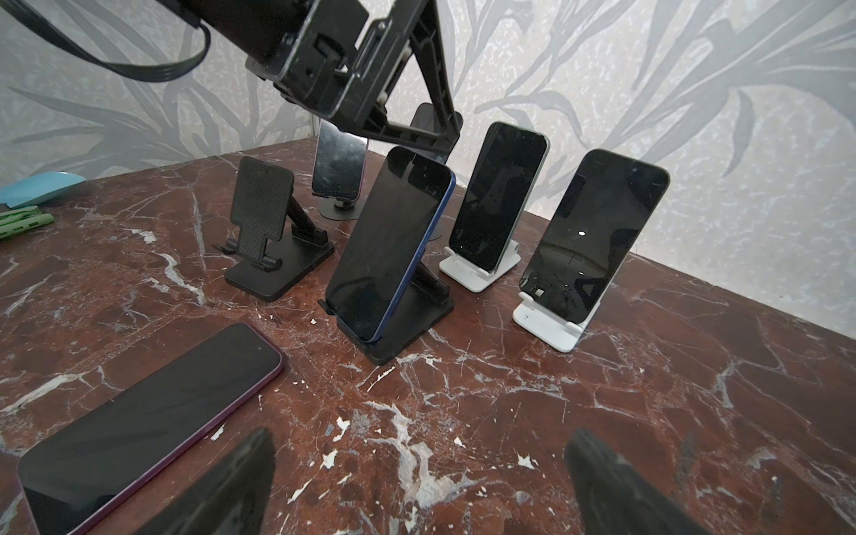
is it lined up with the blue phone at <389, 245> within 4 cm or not yes
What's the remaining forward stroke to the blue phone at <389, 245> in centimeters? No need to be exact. about 17 cm
